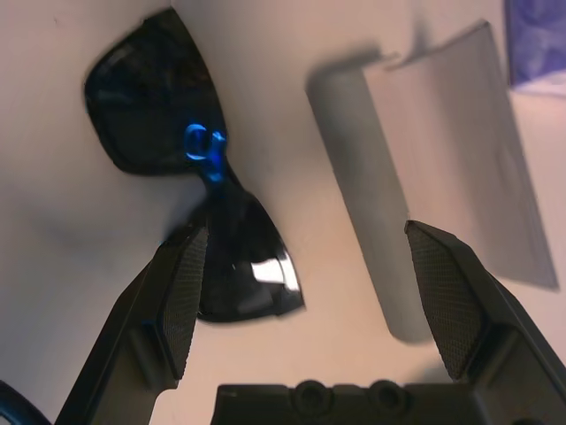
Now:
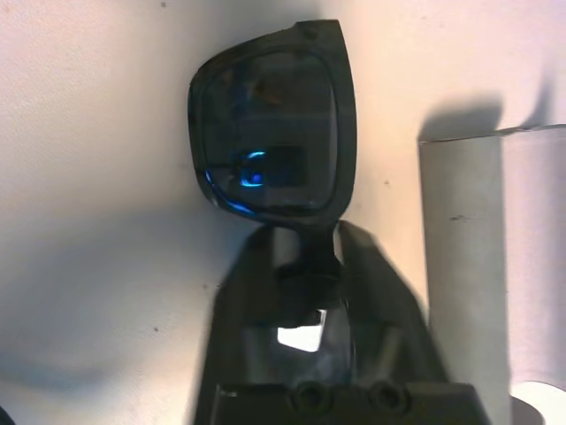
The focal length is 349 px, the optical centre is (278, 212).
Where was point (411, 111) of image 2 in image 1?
[294, 68]
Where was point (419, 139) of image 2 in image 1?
[308, 89]
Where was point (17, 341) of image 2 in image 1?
out of view
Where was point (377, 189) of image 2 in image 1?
[279, 136]
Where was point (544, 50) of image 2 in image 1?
out of view
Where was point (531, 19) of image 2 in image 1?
out of view
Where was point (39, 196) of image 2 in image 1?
out of view
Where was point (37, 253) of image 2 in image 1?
out of view
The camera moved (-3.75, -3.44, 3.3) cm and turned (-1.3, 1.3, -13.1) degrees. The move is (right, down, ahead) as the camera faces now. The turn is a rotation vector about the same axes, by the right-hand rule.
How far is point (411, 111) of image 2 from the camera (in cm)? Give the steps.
Match in image 1: (294, 68)
Lens distortion: small
With the camera's turn undone = (294, 68) rotated by (1.3, -1.3, 13.1) degrees = (320, 66)
Parallax in x = 320 − 411 = -91 px
Pixels from centre = 320 − 278 = 42 px
Depth = (focal length × move right − pixels from centre × move ahead) ÷ parallax = (349 × (-3.75) − 42 × 3.3) ÷ (-91) = (-1308.75 − 138.6) ÷ (-91) = -1447.35 ÷ (-91) = 15.9 cm
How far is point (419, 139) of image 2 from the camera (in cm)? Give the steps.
Match in image 1: (308, 89)
Lens distortion: small
With the camera's turn undone = (308, 89) rotated by (1.3, -1.3, 13.1) degrees = (328, 90)
Parallax in x = 328 − 419 = -91 px
Pixels from centre = 328 − 278 = 50 px
Depth = (focal length × move right − pixels from centre × move ahead) ÷ parallax = (349 × (-3.75) − 50 × 3.3) ÷ (-91) = (-1308.75 − 165) ÷ (-91) = -1473.75 ÷ (-91) = 16.2 cm
